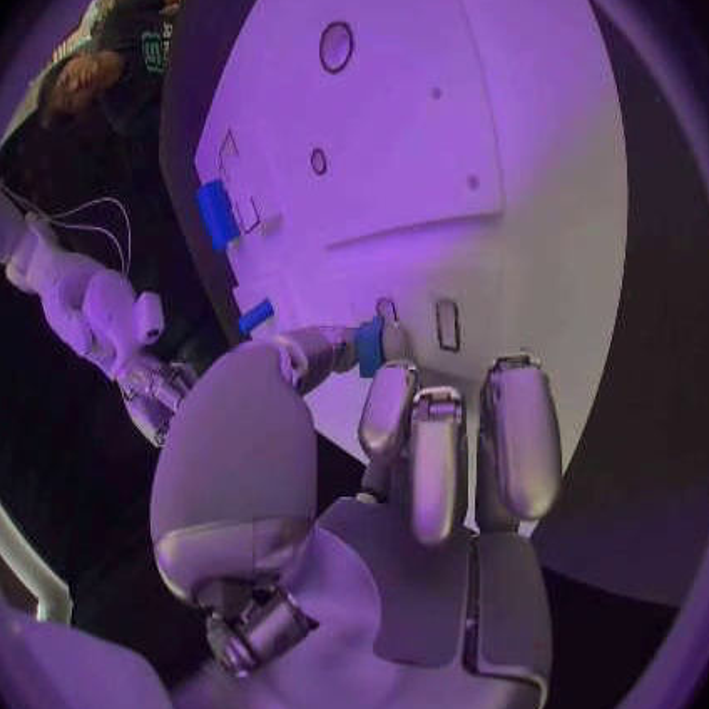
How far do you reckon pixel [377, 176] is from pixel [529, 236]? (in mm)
about 71mm
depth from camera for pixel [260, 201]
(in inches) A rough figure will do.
about 6in
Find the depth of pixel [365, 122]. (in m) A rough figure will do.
about 0.08m
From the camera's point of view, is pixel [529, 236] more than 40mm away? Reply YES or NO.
YES
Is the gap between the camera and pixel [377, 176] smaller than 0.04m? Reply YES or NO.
NO
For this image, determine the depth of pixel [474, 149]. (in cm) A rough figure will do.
about 7cm
